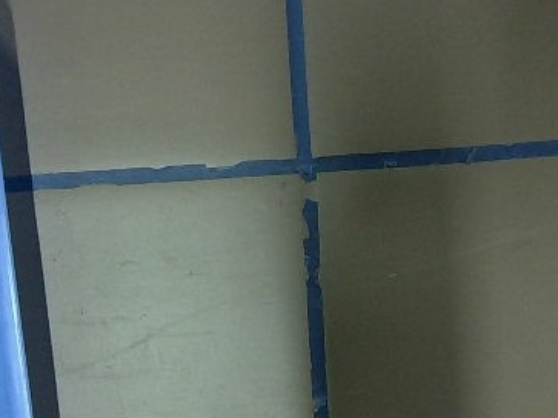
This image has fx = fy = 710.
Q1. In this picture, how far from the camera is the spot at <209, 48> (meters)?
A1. 0.443

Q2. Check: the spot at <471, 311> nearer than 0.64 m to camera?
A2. Yep

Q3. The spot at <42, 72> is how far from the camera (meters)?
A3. 0.444

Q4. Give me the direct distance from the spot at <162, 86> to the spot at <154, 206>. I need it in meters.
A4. 0.074

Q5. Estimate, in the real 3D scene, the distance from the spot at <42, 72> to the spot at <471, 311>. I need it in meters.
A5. 0.309

